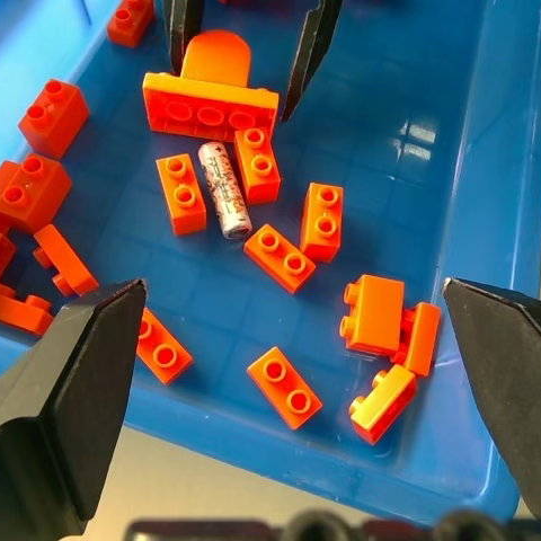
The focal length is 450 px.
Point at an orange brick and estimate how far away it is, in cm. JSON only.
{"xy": [274, 374], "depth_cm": 17.1}
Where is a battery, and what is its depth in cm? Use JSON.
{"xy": [227, 196], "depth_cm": 19.2}
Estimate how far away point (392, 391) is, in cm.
16.7
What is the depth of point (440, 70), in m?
0.25
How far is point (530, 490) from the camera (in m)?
0.07
